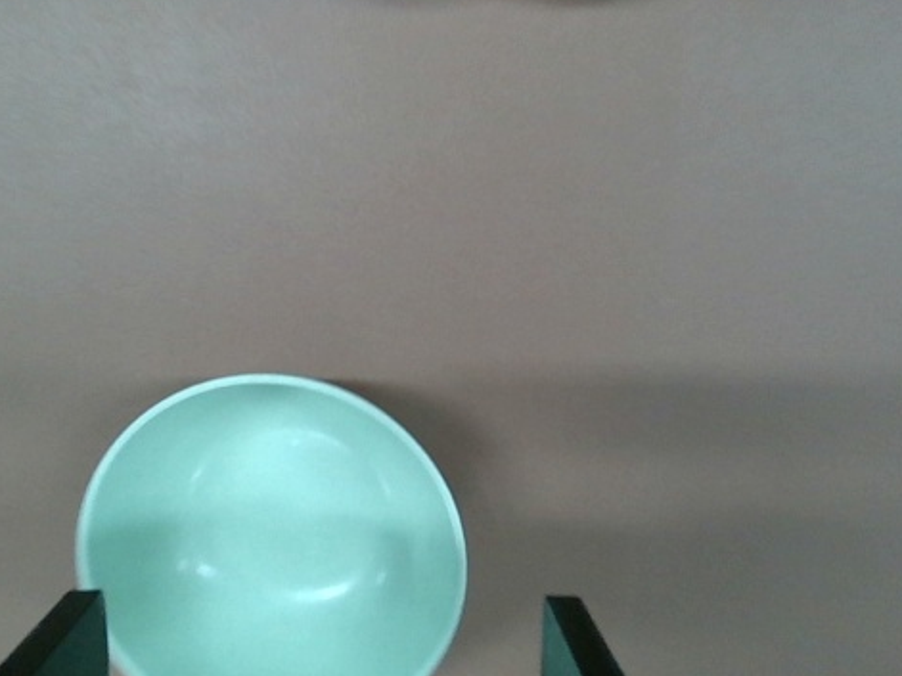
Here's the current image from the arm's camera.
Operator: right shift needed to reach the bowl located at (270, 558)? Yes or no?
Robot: No
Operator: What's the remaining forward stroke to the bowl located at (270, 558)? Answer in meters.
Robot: 0.139 m
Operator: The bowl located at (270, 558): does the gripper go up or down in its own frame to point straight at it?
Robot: Down
